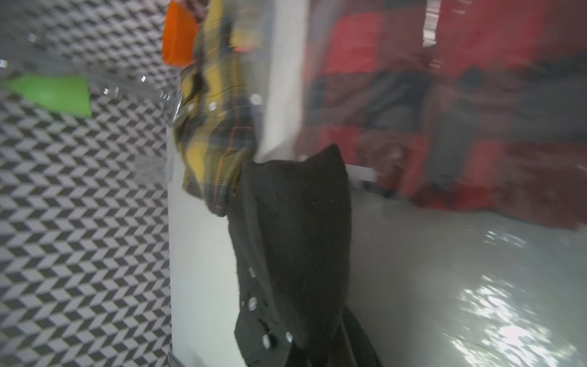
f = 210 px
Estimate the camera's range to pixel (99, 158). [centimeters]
54.2 centimeters
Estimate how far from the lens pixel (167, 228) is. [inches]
25.5 inches
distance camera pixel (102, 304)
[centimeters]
51.8 centimeters
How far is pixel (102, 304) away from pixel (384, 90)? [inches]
29.5 inches
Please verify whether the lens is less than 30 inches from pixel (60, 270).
Yes
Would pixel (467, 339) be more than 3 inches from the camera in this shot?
Yes
